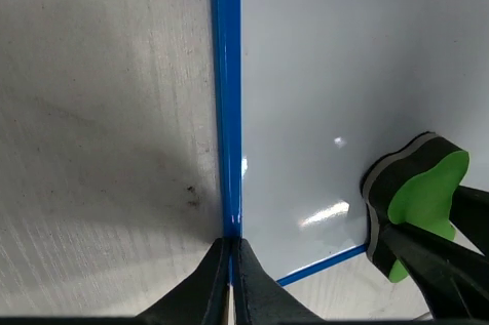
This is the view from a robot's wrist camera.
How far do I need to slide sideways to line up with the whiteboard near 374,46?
4.8 cm to the right
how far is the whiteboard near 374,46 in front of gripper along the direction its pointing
roughly 3.5 cm
